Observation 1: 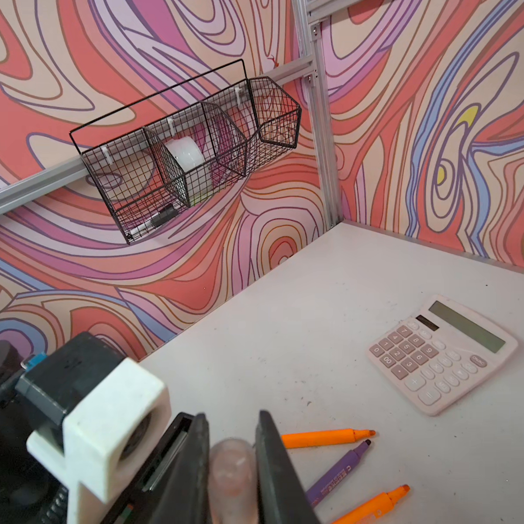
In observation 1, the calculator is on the right.
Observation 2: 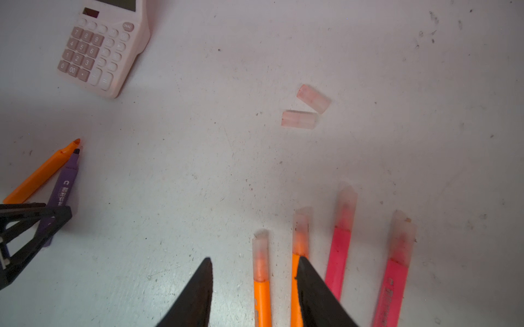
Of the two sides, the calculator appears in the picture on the left.
